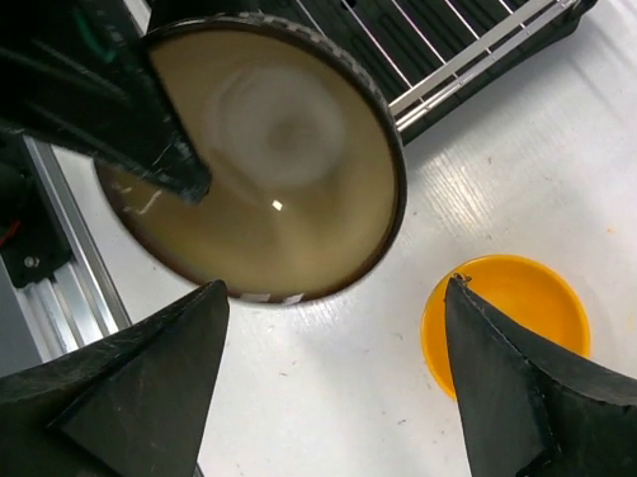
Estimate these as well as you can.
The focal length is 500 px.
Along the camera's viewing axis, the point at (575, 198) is 15.0 inches out.
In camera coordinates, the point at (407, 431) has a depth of 15.8 inches.
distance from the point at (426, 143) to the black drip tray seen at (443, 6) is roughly 4.5 inches
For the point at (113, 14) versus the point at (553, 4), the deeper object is the point at (553, 4).
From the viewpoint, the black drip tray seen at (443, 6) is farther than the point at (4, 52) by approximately 9.8 inches.
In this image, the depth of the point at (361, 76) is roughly 6.0 inches.
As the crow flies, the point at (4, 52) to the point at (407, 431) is 14.4 inches.
